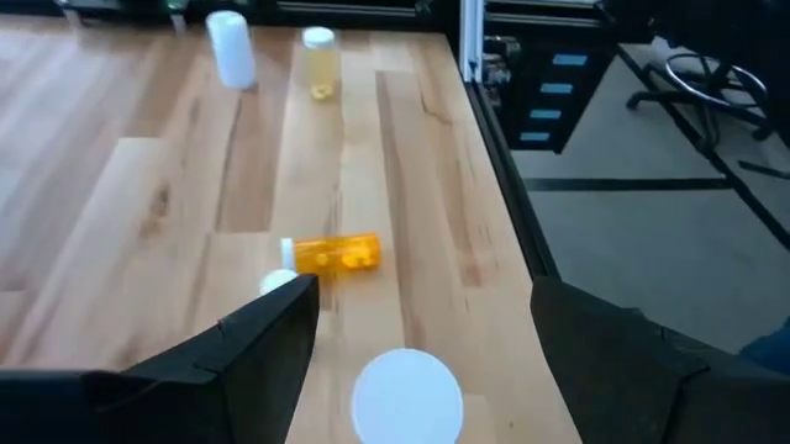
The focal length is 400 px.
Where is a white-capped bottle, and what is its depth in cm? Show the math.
Position in the image: (407, 395)
Endpoints: (352, 395), (462, 395)
Apparent size = 462 − 352 = 110 px
Physical size ≈ 4.4 cm
Distance from the camera = focal length × physical size / apparent size = 400 × 4.4 / 110 = 16.0 cm
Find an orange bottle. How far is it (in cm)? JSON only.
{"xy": [331, 254], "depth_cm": 26.0}
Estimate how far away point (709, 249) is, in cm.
140.7
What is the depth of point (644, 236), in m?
1.420
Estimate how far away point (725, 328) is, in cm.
120.2
